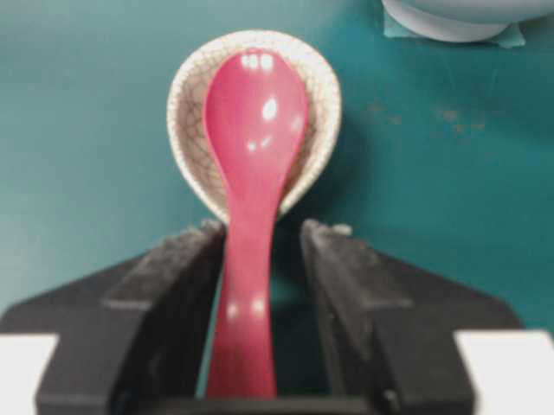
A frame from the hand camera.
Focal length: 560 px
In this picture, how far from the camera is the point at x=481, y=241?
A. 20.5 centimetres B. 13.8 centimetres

A

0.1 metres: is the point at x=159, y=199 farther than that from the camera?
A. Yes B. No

A

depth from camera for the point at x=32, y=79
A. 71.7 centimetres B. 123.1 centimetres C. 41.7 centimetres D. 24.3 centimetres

D

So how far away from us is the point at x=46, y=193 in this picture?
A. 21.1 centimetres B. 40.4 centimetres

A

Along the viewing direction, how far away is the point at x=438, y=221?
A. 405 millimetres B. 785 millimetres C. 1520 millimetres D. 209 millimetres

D

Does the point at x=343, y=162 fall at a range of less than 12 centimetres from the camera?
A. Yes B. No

B

